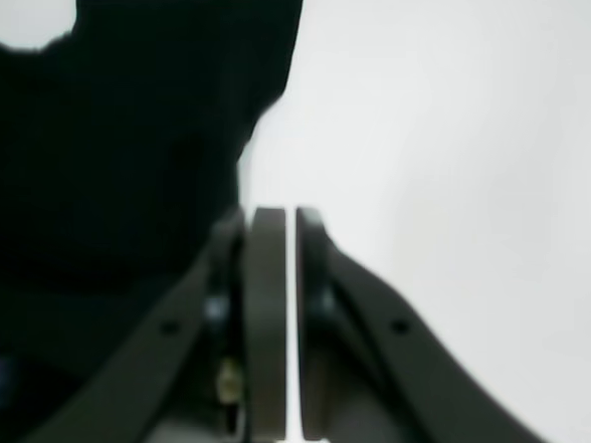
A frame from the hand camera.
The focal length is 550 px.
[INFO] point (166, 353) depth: 0.077 m
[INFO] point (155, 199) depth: 0.361 m
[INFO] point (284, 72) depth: 0.412 m
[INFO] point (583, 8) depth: 0.430 m
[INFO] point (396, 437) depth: 0.068 m
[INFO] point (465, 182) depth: 0.377 m
